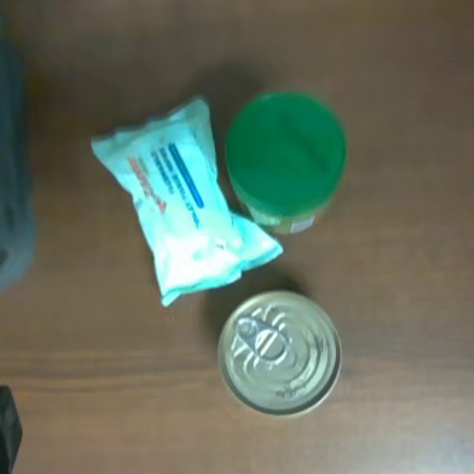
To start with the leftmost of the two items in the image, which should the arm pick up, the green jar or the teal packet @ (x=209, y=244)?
The teal packet.
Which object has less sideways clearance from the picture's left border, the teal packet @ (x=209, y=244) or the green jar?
The teal packet.
